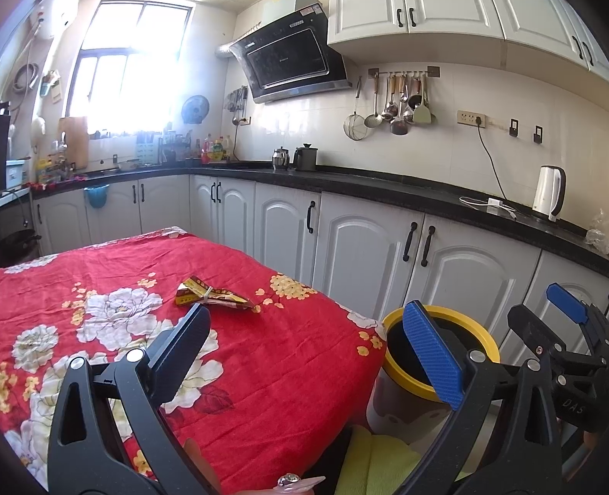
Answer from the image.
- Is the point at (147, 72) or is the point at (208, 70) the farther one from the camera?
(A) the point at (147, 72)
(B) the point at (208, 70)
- (B) the point at (208, 70)
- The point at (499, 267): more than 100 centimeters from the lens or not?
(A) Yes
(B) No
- (B) No
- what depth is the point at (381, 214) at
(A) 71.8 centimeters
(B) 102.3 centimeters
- (A) 71.8 centimeters
